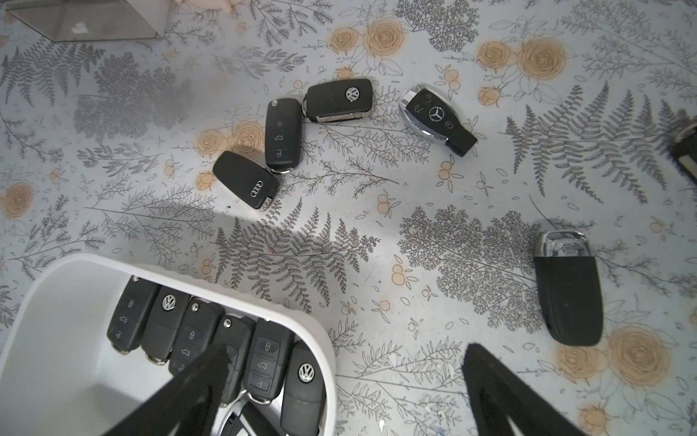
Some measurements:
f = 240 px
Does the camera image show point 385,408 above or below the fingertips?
Below.
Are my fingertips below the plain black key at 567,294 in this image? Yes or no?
Yes.
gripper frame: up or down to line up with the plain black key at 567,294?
Down.
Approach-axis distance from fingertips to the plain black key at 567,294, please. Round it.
Approx. 8 cm.
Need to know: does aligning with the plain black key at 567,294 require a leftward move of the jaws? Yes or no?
No
